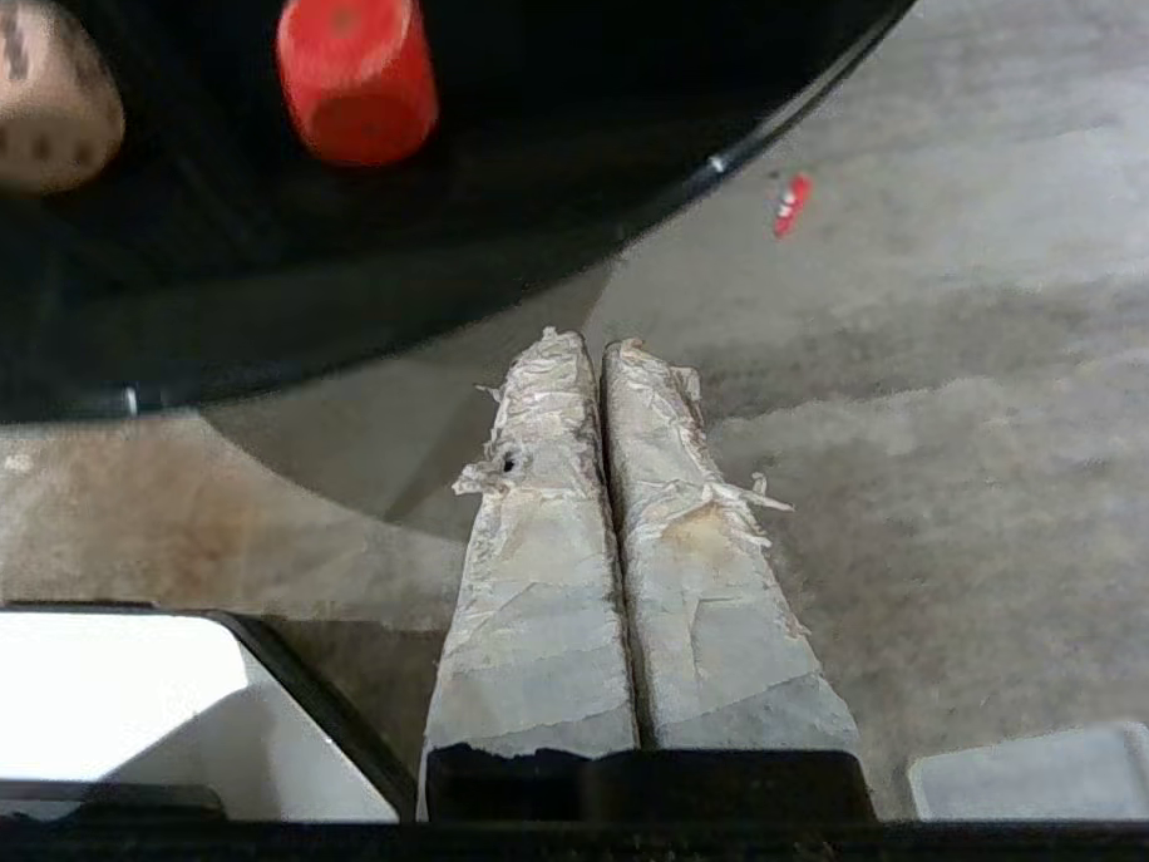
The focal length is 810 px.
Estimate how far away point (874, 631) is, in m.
0.647
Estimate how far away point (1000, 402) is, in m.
0.693
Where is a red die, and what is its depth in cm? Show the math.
Pixel: (358, 63)
Endpoints: (280, 79), (431, 52)
Span in pixels = sqrt((431 - 280)**2 + (79 - 52)**2) = 153 px
Real span ~ 5.5 cm
Distance = focal length * real span / span in pixels = 810 * 5.5 / 153 = 29.1 cm
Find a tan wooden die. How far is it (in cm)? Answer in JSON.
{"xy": [24, 93], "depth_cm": 28.6}
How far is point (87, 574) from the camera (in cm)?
72.3
